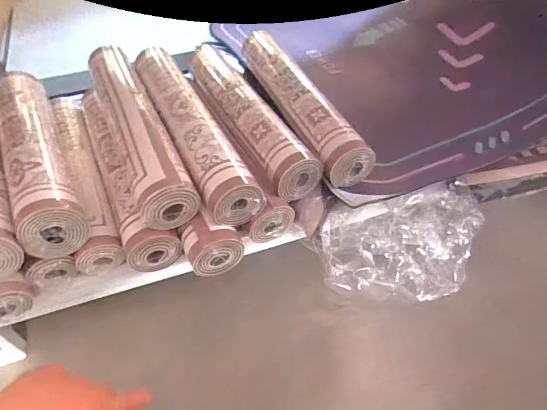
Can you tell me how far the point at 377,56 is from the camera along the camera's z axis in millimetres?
1007

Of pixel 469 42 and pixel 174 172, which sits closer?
pixel 174 172

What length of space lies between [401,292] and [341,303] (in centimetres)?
12.6

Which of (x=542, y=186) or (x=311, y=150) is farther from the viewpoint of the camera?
(x=542, y=186)

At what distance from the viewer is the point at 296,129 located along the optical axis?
2.740 ft

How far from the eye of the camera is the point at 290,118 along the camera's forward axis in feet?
2.775

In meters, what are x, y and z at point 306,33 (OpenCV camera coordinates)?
(0.096, -0.503, 1.198)

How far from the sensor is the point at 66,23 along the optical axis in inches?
58.45

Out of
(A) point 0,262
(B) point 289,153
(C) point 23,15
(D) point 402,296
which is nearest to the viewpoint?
(A) point 0,262

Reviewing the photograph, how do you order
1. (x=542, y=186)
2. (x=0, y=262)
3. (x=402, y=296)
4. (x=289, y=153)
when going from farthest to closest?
(x=542, y=186), (x=402, y=296), (x=289, y=153), (x=0, y=262)

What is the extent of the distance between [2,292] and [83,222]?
160mm

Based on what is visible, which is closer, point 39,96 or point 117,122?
point 117,122

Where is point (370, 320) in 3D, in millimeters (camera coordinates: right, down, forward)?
(201, 239, 843)

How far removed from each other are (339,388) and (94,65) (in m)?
0.827

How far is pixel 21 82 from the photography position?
0.898 metres

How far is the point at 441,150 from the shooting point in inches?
32.89

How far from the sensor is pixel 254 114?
806 millimetres

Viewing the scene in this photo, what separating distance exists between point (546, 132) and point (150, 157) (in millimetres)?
841

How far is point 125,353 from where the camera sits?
2.796 ft

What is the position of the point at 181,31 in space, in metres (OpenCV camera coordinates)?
(-0.374, -0.704, 1.660)

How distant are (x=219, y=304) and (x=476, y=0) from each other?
104.2 cm

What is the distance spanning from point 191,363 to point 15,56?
104.0 centimetres

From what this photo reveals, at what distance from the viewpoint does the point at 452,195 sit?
0.811 metres
